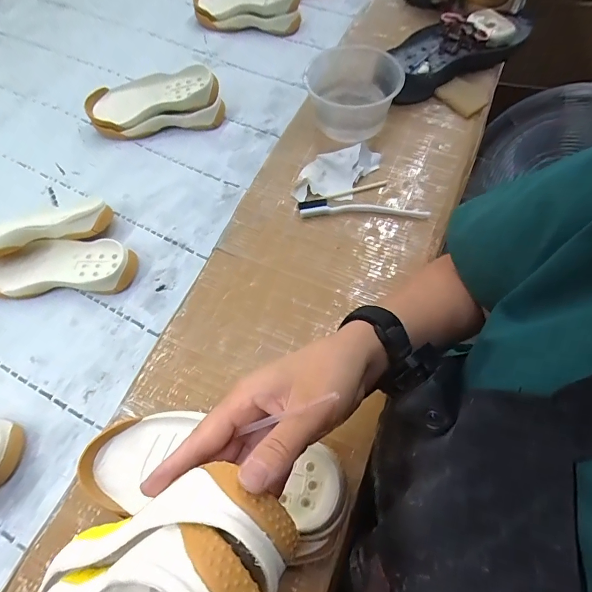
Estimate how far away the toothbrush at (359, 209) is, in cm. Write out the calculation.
Edge pixels: (298, 211), (428, 212)
Physical span across the line of sight ≈ 17.5 cm
Span in pixels = √((428 - 298)² + (212 - 211)²) = 130 px
Focal length ≈ 390 px
Distance = focal length · physical span / span in pixels = 390 · 17.5 / 130 = 52.5 cm
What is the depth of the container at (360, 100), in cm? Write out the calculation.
Edge pixels: (304, 80), (405, 80)
Physical span across the line of sight ≈ 14.8 cm
Span in pixels = 405 - 304 = 101 px
Distance = focal length · physical span / span in pixels = 390 · 14.8 / 101 = 57.1 cm
